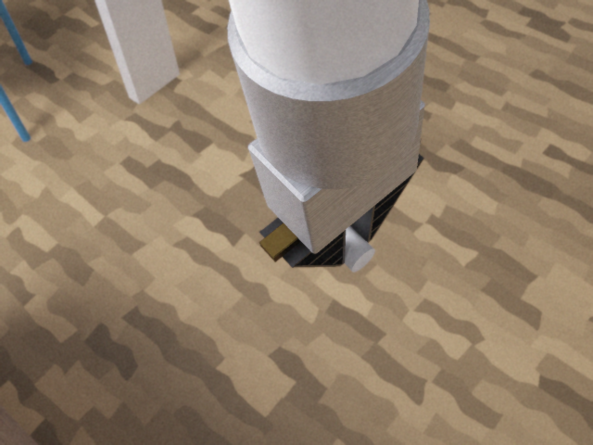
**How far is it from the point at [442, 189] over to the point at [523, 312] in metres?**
0.42 m

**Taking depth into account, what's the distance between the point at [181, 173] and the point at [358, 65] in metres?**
1.66 m

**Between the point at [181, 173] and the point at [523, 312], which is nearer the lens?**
the point at [523, 312]

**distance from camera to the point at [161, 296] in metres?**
1.55 m

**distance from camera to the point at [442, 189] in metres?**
1.72 m

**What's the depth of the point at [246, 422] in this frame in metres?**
1.35 m

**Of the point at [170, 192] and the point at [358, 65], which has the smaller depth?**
the point at [358, 65]

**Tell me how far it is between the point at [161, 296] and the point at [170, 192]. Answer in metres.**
0.34 m

